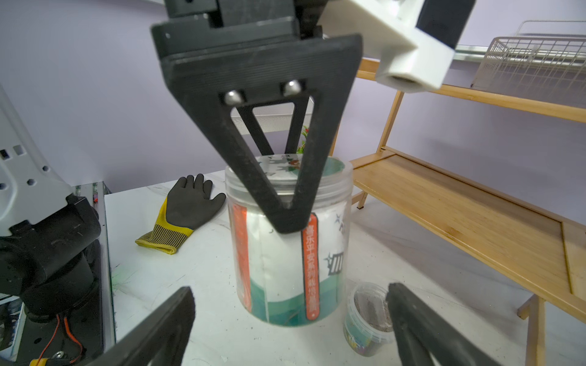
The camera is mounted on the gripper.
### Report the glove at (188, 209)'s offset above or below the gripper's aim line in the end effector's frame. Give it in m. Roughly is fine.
0.17 down

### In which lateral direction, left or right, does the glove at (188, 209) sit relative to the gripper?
left

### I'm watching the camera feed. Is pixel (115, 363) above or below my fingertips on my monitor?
below

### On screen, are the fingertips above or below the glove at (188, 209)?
below

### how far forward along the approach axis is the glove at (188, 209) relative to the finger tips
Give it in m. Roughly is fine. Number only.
0.32

